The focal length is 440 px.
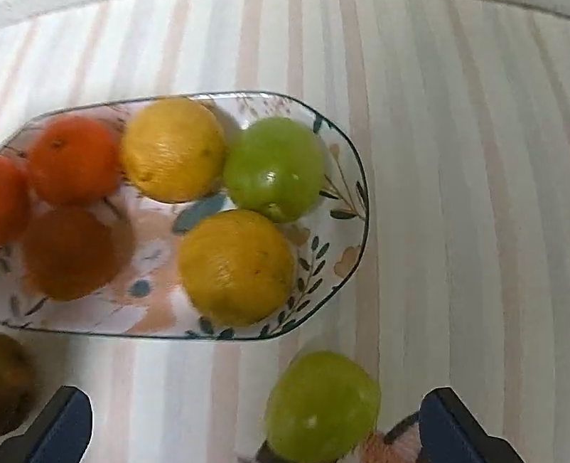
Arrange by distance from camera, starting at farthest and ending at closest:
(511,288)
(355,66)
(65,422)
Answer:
(355,66)
(511,288)
(65,422)

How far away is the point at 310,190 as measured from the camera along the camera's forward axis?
23.2cm

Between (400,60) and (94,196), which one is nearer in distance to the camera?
(94,196)

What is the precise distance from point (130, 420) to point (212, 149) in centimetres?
16.6

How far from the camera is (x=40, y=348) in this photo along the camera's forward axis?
0.821ft

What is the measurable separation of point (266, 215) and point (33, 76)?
0.273 m

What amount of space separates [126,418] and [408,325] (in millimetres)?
178

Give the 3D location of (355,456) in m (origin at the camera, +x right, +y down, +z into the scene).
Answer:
(0.042, 0.126, 0.224)

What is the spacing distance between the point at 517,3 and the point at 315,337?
0.369 m

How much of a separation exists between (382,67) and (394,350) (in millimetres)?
208

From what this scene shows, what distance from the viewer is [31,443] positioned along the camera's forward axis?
7.5 centimetres

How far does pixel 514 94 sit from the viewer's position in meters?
0.308

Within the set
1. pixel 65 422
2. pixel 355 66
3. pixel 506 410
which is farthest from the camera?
pixel 355 66

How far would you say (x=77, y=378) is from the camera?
244 mm

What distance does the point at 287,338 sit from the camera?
0.249 meters

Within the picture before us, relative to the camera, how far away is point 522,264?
0.853ft

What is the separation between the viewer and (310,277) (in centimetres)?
24.6

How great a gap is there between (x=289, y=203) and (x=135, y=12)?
263 mm

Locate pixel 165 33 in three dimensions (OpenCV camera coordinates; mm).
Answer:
(-99, -171, 339)

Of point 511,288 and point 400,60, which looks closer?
point 511,288

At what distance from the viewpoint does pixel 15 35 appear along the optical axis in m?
0.359

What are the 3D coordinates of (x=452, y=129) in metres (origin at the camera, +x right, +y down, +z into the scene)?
(0.121, -0.075, 0.296)

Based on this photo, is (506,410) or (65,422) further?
(506,410)
